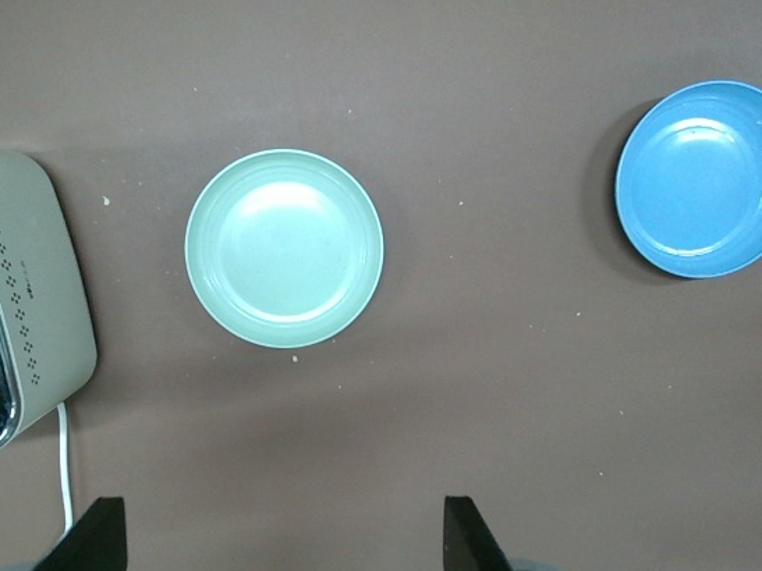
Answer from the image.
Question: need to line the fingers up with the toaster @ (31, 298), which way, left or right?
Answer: I'm going with left.

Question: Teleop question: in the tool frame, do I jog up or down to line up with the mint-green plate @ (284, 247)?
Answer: You'd move up.

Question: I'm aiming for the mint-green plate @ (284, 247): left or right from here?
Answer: Left!

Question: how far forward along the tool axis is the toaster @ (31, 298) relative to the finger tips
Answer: About 28 cm, forward only.

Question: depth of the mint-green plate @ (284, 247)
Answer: Somewhere near 56 cm.

